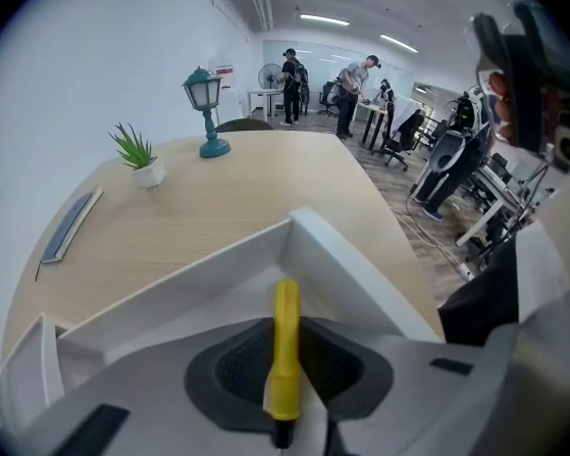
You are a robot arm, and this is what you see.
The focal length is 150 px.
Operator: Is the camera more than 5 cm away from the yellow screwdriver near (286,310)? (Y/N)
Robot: Y
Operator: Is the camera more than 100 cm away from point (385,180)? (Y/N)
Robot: Y
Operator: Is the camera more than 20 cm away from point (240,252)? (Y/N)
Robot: N
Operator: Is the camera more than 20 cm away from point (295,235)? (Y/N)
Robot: N
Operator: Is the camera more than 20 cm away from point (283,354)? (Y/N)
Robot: N
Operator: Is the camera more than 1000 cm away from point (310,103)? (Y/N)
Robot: N
